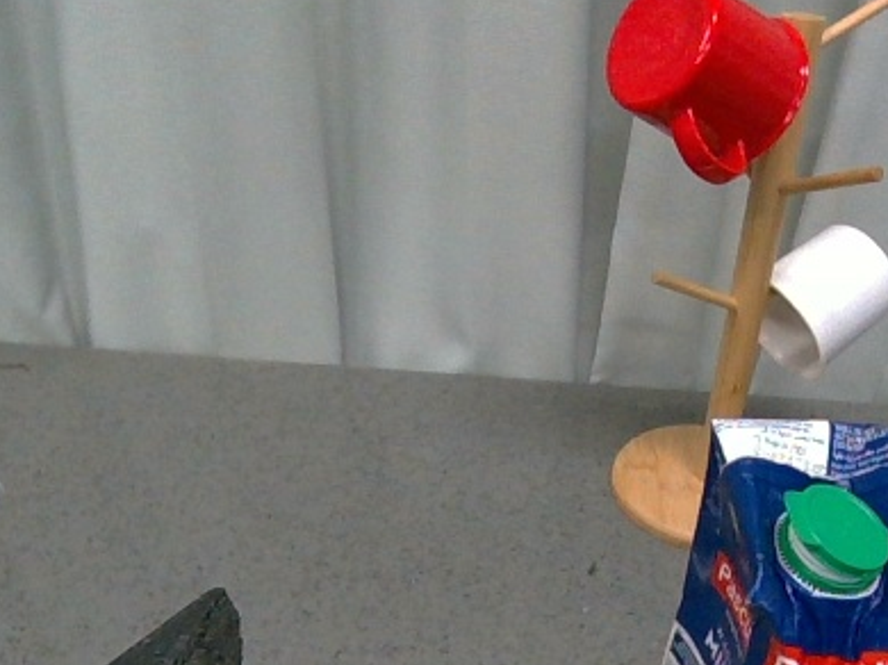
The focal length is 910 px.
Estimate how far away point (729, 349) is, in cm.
53.3
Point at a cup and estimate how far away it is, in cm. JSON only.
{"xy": [834, 285], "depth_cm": 51.3}
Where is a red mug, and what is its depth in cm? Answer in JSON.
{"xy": [706, 69], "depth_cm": 39.2}
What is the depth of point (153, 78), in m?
0.604
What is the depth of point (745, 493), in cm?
26.7
